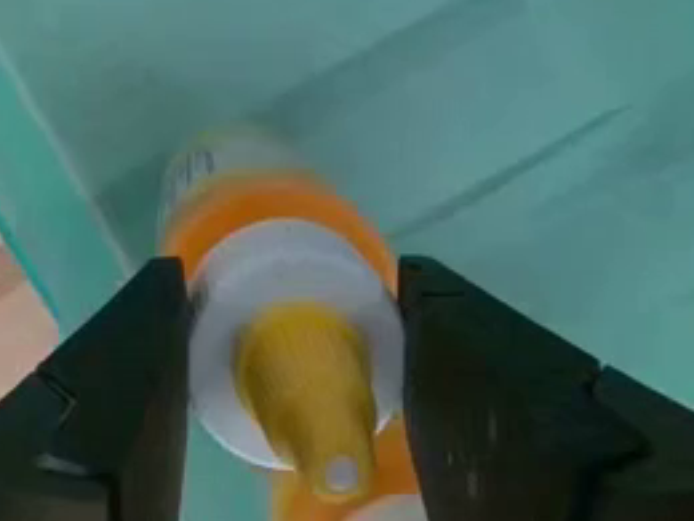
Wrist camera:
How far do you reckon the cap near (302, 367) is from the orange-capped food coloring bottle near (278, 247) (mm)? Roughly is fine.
Just about 16 mm.
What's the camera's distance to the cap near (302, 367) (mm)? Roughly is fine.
The depth is 89 mm.
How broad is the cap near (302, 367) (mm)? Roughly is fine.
I'd say 14 mm.
